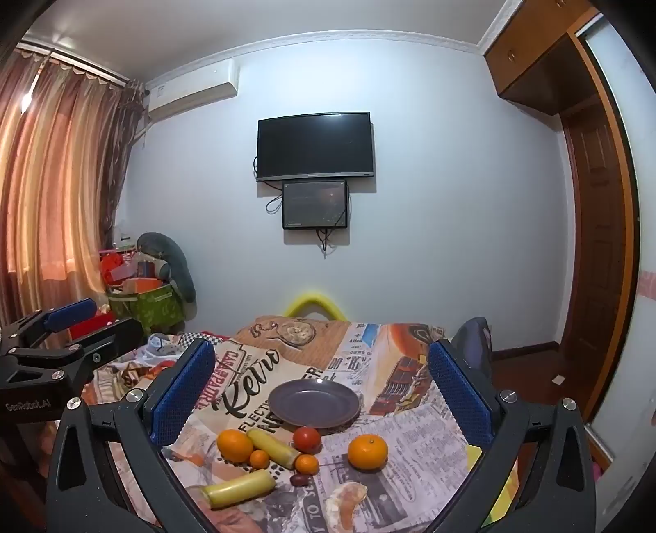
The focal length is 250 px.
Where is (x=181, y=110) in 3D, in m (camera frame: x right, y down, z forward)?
(-1.155, -1.331, 1.553)

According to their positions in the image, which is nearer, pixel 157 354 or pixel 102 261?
pixel 157 354

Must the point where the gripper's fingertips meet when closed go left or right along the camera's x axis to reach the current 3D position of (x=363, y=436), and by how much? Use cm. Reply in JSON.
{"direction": "right", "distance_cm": 7.0}

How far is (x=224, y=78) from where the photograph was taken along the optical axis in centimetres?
132.9

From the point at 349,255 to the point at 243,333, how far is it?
925mm

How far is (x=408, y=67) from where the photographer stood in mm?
1299

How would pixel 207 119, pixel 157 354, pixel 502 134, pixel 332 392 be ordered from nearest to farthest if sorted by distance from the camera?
pixel 332 392 < pixel 157 354 < pixel 502 134 < pixel 207 119

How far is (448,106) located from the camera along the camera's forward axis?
1316 mm

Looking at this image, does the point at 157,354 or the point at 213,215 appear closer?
the point at 157,354

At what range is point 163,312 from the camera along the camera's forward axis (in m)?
1.48

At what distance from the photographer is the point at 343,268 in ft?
5.16

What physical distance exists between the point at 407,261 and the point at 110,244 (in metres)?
2.29

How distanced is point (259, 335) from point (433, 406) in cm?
55.2

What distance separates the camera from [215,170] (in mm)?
1584

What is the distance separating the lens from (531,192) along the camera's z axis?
131.2 centimetres

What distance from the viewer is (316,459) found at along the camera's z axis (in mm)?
317

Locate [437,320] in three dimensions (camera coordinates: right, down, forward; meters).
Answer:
(0.780, 0.321, 1.542)

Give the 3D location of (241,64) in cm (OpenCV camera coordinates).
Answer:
(-62.0, -162.6, 142.9)

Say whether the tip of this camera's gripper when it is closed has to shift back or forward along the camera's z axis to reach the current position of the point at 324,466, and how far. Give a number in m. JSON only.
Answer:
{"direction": "forward", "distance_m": 0.196}

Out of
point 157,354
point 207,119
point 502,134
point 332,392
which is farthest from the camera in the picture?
point 207,119

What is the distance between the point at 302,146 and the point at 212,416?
1.46 metres

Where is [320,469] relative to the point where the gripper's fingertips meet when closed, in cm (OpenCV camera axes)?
(-0.2, 28.1, 18.7)

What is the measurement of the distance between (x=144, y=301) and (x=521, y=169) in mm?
2742

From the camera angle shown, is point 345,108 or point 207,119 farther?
point 207,119

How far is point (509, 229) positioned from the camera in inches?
54.55

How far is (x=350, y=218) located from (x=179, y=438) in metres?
1.42

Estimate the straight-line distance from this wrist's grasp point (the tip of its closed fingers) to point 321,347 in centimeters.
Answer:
66.4
